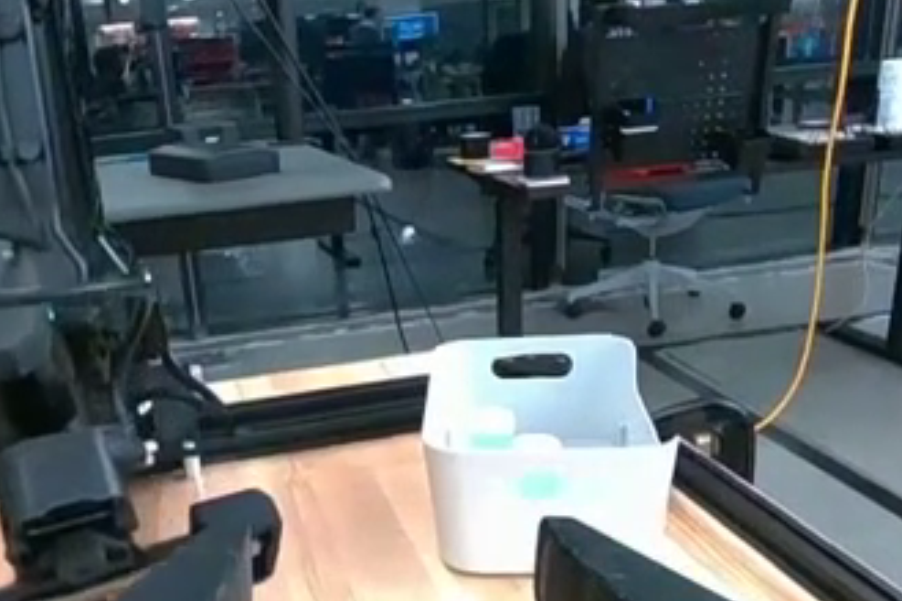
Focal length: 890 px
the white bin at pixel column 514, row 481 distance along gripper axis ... 13.4 in.
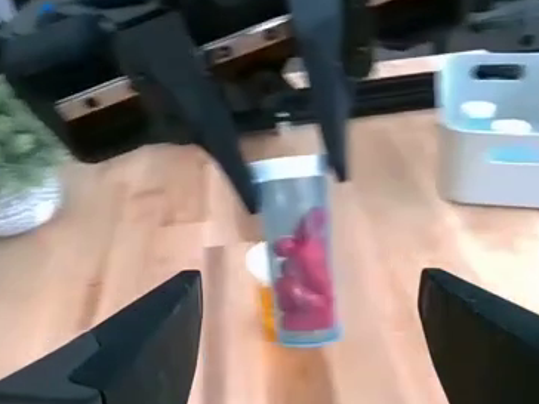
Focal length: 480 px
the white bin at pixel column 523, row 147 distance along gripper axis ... 11.9 in.
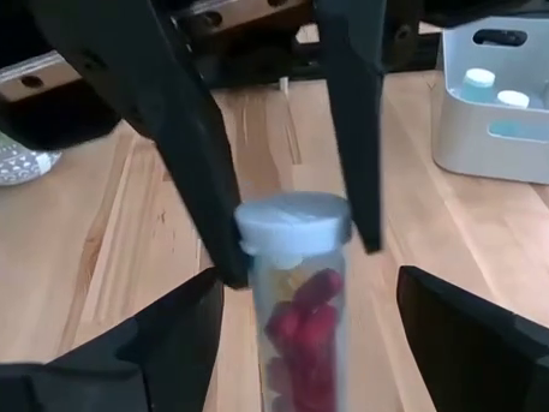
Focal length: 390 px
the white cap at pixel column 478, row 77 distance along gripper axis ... 12.4 in.
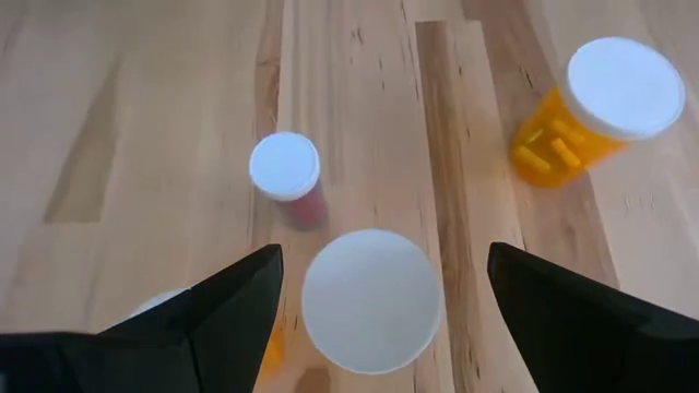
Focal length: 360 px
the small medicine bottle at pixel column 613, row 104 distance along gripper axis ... 1.8 in.
